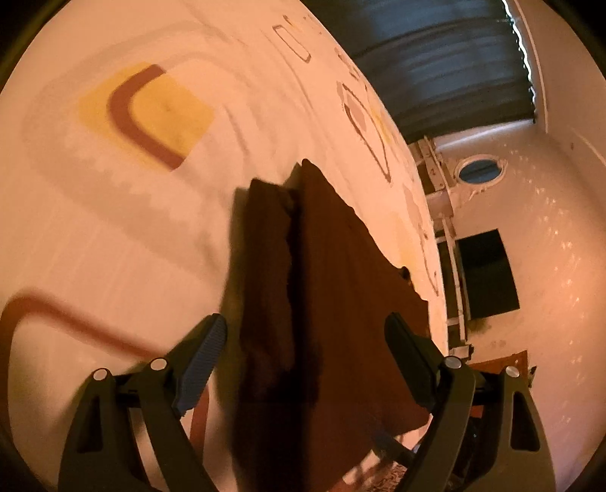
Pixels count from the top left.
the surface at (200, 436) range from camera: 3.0in
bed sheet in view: yes
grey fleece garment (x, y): not in view
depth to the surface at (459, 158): 95.1in
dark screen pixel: (489, 273)
